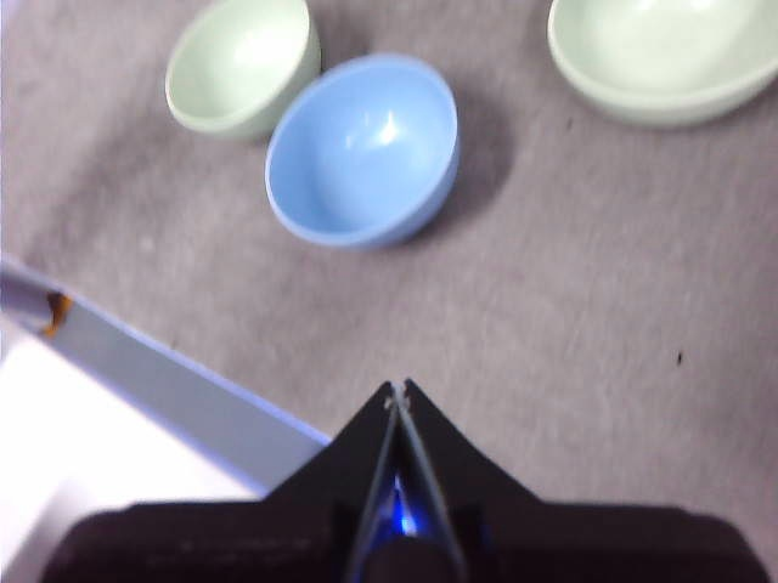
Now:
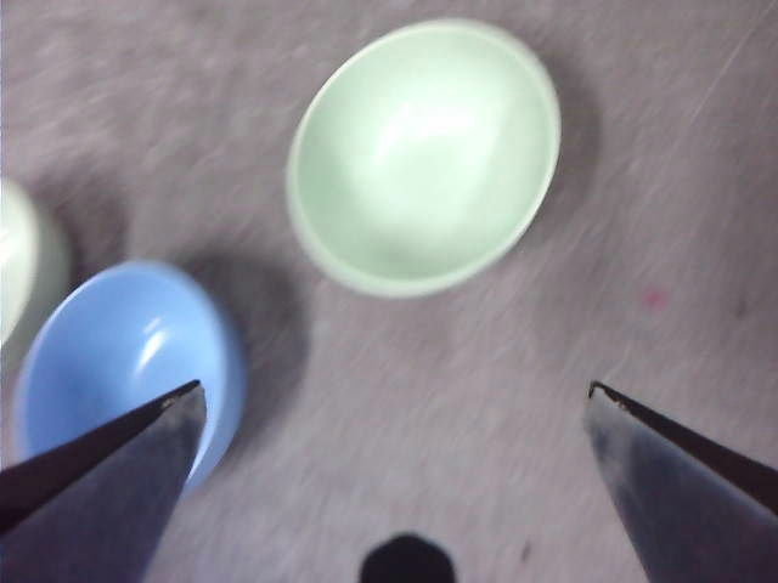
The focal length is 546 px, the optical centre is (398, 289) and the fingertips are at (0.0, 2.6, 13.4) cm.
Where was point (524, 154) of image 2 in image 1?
out of view
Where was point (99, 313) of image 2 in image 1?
[349, 99]
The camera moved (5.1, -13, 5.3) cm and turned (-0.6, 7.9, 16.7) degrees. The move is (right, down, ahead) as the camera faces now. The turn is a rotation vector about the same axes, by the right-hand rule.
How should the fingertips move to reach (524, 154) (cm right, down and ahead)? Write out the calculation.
Same point in image 1: out of view, so can't triangulate
Estimated depth: about 27.9 cm
Right of the camera = (x - centre x) * depth / focal length = (524 - 398) * 27.9 / 546 = 6.4 cm
Down from the camera = (y - centre y) * depth / focal length = (154 - 289) * 27.9 / 546 = -6.9 cm
Offset = (right, down, depth) - fingertips = (6.4, -6.9, 27.9) - (0.0, 2.6, 13.4) = (6.4, -9.5, 14.5) cm
Is that point where the fingertips would close? no
